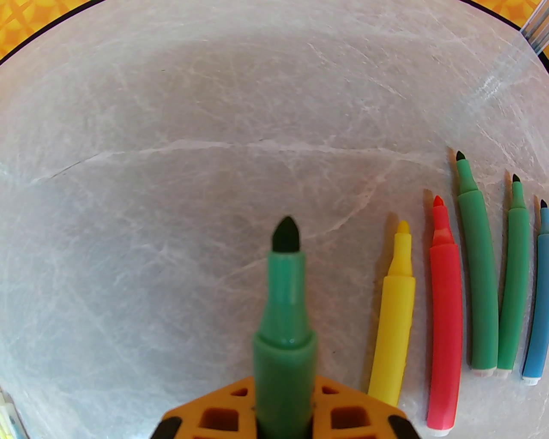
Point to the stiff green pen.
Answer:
(285, 300)

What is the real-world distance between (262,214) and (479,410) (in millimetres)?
169

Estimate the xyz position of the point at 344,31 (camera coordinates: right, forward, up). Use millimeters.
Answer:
(46, 157, 143)

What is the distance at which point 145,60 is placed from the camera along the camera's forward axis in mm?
151

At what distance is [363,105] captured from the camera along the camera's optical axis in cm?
14.3

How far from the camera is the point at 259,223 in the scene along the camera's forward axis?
12.9 cm

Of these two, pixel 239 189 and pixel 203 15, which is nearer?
pixel 239 189

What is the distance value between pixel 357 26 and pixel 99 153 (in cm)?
19.3

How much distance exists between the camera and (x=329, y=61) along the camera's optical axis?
0.149 metres

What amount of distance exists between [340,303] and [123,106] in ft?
0.541

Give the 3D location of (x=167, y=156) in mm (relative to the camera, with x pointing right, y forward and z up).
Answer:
(-56, 136, 41)

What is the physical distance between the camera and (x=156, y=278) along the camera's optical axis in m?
0.124

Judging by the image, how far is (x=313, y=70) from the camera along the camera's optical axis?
14.7cm

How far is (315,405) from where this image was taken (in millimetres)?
69

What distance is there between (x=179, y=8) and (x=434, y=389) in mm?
309

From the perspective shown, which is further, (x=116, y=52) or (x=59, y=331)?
(x=116, y=52)

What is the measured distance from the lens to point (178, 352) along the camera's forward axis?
118 mm

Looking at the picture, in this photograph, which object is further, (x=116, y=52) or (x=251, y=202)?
(x=116, y=52)
